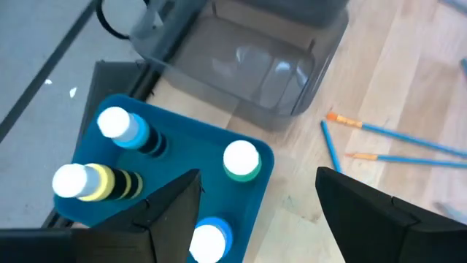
How far forward is the white cap located at (x=241, y=153), measured from the fingertips along where the gripper points? A rough figure will do.
7 cm.
If I want the fingers aimed exactly at the grey bin located at (x=242, y=54), how do I shift them without going forward? A rough figure will do.
Left: 0 cm, up: 5 cm.
please estimate depth for the grey bin located at (x=242, y=54)
A rough figure will do.
32 cm.
